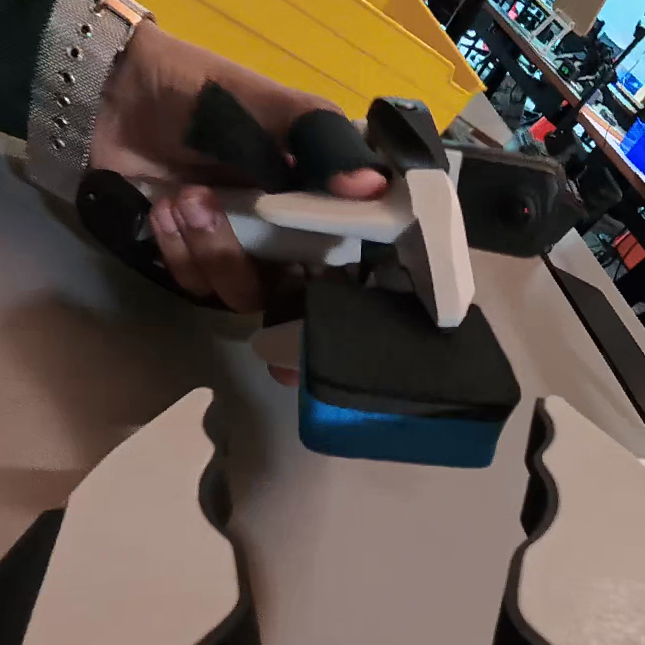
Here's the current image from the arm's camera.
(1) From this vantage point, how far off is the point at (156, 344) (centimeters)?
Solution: approximately 23.6 centimeters
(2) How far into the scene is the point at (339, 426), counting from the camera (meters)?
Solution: approximately 0.126 meters
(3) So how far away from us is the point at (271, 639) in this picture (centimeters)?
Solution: approximately 16.7 centimeters
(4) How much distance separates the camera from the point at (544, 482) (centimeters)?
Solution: approximately 9.1 centimeters
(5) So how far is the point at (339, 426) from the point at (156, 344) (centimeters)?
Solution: approximately 13.1 centimeters
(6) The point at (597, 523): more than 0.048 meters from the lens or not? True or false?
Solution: true
